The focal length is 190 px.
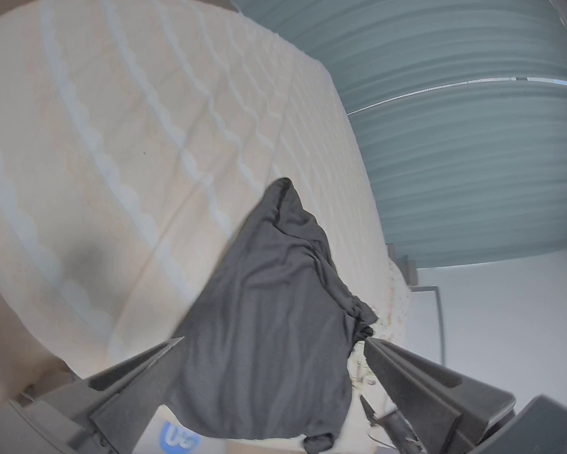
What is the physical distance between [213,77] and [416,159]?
1649 mm

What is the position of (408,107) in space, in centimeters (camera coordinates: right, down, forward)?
(91.8, -89.8, 116.9)

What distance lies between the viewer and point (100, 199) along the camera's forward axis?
0.348 feet

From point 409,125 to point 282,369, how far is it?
1.702 meters

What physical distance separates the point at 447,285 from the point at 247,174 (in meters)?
2.164

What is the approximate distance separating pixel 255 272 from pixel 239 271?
0.033m

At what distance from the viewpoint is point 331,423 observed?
29.0 cm

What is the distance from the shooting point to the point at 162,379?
5.6 cm

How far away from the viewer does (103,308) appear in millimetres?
93

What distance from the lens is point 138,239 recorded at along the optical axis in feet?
0.416

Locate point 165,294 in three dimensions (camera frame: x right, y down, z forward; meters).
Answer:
(-0.097, 0.053, 0.134)

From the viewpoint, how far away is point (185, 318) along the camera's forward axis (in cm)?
14.1

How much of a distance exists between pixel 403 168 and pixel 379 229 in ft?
2.061

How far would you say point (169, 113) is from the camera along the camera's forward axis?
16.6 centimetres

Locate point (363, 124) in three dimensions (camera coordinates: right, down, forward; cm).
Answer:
(62.8, -81.6, 137.8)

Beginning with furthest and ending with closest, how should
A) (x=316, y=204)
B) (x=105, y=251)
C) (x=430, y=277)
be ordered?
(x=430, y=277), (x=316, y=204), (x=105, y=251)

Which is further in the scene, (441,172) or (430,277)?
(430,277)

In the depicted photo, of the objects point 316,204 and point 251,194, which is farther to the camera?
point 316,204

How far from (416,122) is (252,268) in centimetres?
166.0

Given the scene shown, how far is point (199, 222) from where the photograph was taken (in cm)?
17.7

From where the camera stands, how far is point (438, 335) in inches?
45.38

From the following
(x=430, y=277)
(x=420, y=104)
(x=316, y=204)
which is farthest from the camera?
(x=430, y=277)
